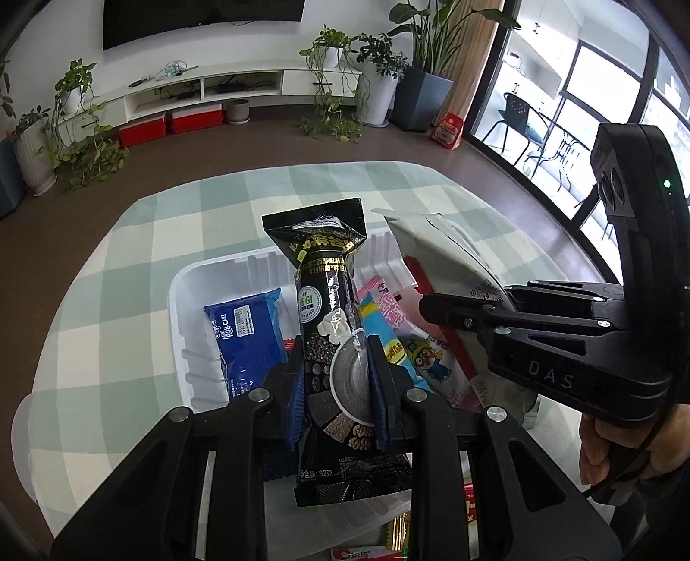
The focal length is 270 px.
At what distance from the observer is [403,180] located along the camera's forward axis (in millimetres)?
352

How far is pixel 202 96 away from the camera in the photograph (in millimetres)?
1202

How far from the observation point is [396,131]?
75.80 inches

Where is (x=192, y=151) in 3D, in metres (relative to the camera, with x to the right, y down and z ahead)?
(-0.809, -0.705, 1.224)

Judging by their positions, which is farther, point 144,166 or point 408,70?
point 408,70

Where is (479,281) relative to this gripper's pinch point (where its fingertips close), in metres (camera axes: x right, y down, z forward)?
(0.080, -0.032, 0.002)

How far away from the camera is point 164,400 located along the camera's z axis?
141 mm

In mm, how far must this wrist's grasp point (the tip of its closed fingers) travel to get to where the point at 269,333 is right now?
47

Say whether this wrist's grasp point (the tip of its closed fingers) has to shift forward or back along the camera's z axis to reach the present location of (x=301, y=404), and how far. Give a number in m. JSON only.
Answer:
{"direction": "back", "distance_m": 0.046}

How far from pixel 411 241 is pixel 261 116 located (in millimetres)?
1961

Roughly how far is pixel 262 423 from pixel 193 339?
0.119 m

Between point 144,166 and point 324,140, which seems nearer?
point 144,166

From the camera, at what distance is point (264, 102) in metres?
1.621

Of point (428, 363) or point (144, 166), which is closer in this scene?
point (428, 363)

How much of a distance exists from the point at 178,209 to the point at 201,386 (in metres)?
0.201

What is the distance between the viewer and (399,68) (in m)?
1.483

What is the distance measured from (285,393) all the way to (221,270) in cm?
13.4

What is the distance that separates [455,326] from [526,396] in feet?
0.189

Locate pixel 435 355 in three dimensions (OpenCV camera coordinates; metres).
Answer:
(0.064, 0.051, 0.157)

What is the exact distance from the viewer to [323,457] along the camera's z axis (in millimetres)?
77

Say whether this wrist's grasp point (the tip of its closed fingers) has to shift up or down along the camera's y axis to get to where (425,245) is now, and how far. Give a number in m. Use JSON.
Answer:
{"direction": "up", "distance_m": 0.053}

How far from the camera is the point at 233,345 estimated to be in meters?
0.146

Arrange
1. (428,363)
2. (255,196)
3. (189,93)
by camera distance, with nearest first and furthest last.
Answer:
(428,363) < (255,196) < (189,93)

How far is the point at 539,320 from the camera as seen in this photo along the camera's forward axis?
0.322 feet

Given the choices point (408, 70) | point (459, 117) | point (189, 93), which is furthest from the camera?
point (459, 117)

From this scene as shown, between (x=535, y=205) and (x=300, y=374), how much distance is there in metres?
2.511

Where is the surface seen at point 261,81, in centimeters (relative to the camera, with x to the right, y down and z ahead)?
(-52.0, -134.8, 142.4)
